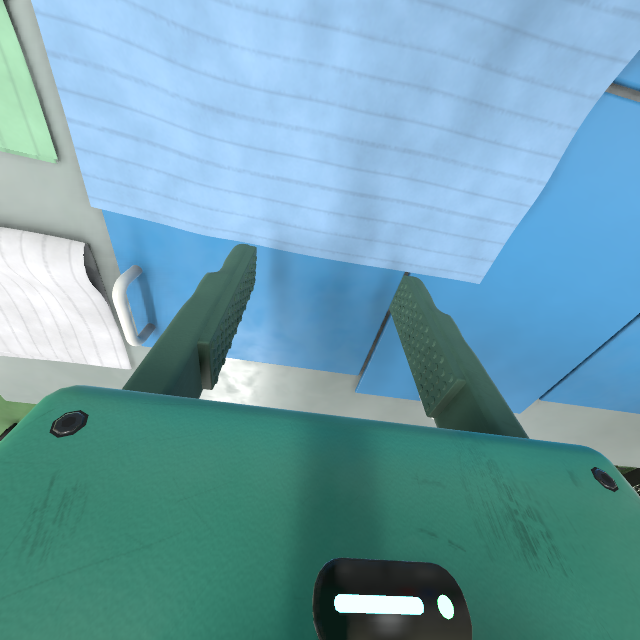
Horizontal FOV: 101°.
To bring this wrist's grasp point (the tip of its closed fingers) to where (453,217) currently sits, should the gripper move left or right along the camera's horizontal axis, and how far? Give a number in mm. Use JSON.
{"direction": "right", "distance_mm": 89}

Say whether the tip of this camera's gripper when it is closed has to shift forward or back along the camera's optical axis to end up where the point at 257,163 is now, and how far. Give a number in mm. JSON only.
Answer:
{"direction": "forward", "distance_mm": 20}

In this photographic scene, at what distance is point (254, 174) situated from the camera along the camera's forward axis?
16.8 centimetres

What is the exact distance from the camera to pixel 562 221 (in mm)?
187

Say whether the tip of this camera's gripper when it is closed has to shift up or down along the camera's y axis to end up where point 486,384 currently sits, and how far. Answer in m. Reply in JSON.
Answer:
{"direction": "down", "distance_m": 0.045}

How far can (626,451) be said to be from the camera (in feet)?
1.34

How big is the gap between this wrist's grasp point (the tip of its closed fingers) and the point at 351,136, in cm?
8.6

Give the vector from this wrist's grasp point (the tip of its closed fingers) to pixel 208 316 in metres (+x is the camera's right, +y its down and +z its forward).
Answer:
(-0.039, 0.024, -0.063)

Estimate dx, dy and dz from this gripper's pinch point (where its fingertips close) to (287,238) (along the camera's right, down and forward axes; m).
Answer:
(-0.028, -0.035, 0.049)

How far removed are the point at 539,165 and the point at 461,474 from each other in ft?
0.67

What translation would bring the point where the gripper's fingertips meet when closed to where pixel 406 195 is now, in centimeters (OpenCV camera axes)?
(5.3, -5.9, 3.1)

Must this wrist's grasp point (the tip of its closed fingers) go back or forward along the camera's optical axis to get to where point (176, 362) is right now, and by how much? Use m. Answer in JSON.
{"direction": "back", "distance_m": 0.078}

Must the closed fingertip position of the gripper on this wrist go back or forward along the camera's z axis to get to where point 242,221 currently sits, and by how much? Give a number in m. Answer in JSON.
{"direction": "forward", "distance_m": 0.041}

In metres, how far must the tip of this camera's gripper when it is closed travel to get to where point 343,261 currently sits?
0.07

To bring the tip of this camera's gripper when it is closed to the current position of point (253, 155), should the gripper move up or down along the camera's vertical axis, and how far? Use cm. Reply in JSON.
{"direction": "up", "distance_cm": 7.6}

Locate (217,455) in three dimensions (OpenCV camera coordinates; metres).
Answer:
(-0.016, 0.021, 0.040)

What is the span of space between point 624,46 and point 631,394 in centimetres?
36.1

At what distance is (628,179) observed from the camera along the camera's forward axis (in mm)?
170

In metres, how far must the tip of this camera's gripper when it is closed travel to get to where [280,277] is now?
0.08

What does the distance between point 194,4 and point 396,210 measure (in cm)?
14.6
